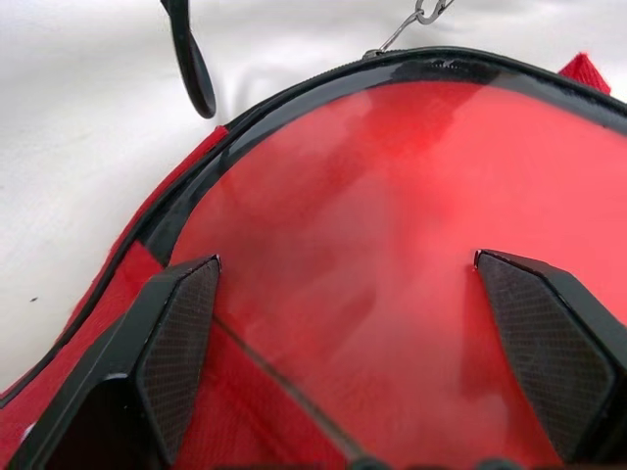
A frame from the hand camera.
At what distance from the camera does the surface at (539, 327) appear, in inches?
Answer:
3.0 inches
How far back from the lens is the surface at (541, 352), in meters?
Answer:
0.075 meters
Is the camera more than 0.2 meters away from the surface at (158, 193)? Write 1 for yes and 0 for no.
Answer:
0
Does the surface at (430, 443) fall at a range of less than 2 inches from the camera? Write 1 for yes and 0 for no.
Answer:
0
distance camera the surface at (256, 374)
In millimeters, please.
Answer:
89 millimeters
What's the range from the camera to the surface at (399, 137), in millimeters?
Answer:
128 millimeters
